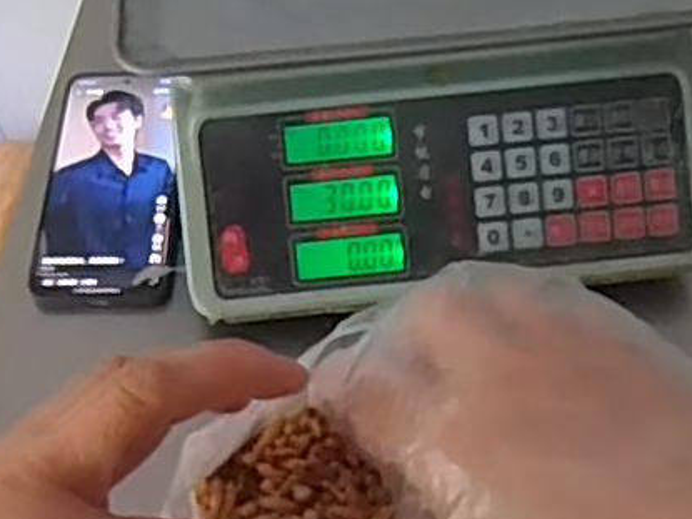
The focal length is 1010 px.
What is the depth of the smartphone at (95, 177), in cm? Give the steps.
Edges: (104, 74), (104, 306)
Real span parallel to the image plane ≈ 14.0 cm
Span in the image = 306 - 74 = 232 px
Distance = focal length * real span / span in the image = 1010 * 14.0 / 232 = 60.9 cm
